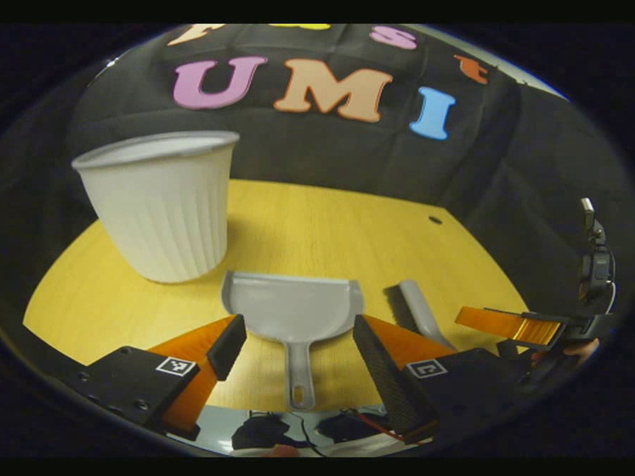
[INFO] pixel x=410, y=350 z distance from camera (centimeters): 9.7
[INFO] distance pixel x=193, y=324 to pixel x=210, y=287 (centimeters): 7.1
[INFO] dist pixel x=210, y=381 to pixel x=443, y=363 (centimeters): 10.9
